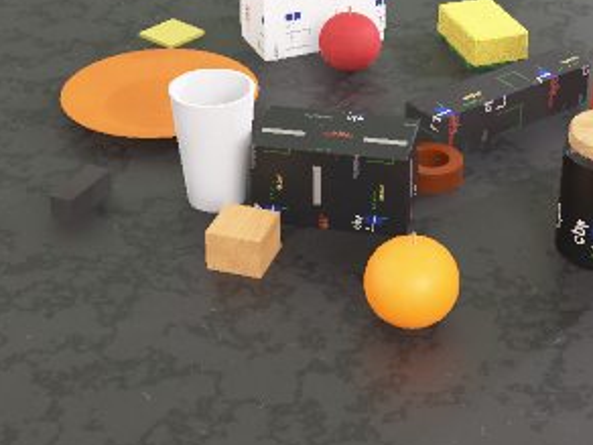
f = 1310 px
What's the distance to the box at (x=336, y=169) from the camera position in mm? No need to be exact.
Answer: 1049 mm
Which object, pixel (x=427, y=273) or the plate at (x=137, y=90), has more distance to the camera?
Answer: The plate at (x=137, y=90)
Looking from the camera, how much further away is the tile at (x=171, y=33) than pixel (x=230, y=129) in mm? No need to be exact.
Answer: 338 mm
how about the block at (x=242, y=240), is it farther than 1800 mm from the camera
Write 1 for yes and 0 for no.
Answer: 0
